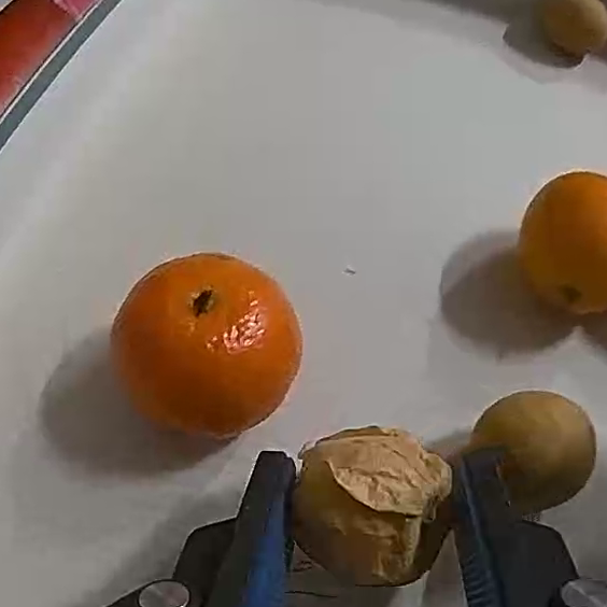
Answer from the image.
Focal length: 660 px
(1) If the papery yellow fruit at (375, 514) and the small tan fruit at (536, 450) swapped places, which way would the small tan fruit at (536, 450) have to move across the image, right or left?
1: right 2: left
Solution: 2
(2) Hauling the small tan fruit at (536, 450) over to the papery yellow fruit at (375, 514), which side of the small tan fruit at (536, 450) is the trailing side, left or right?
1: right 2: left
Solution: 1
